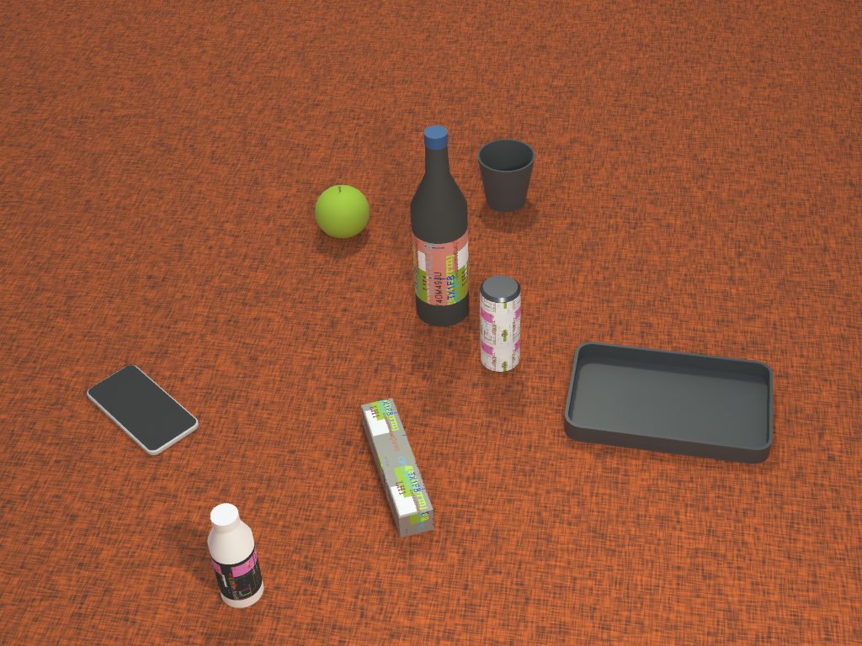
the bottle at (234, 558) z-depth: 132 cm.
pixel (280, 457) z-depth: 155 cm.
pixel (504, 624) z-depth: 136 cm.
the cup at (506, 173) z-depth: 184 cm.
